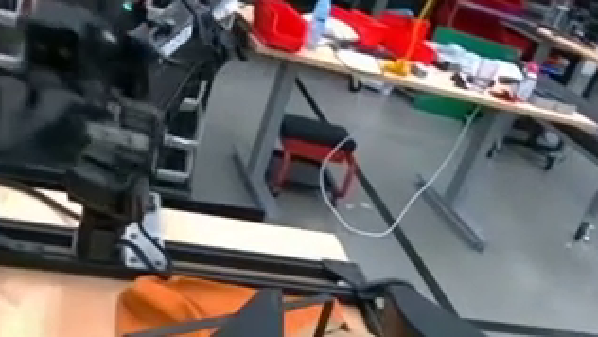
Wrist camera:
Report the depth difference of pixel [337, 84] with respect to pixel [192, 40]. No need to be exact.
15 ft
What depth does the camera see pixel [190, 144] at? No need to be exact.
8 ft
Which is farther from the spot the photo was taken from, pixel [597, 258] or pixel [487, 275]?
Pixel [597, 258]
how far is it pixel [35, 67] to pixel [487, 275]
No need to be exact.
9 ft
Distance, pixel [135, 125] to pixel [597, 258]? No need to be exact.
12 ft
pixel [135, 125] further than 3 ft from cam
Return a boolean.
False
